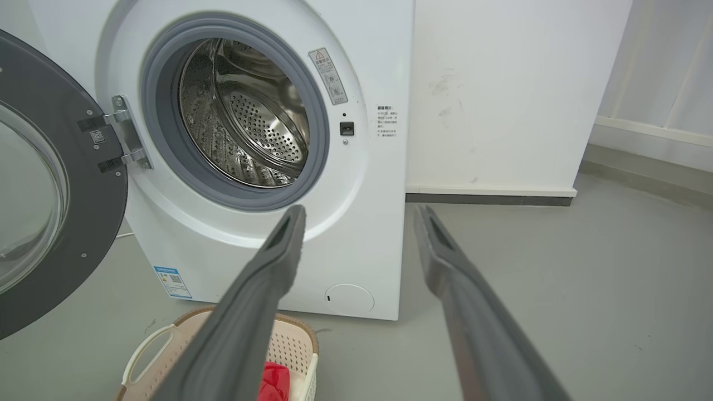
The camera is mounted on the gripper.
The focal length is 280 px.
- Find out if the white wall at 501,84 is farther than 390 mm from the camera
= yes
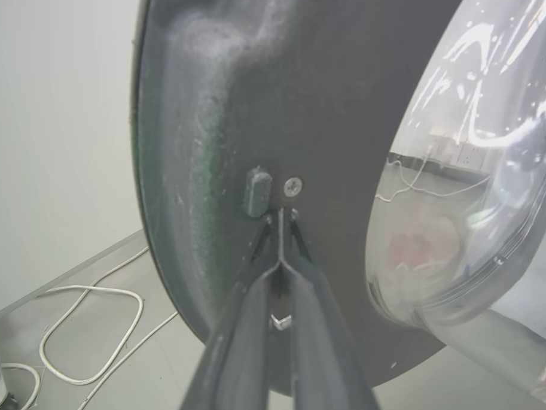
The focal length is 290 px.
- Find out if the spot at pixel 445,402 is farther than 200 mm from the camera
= yes
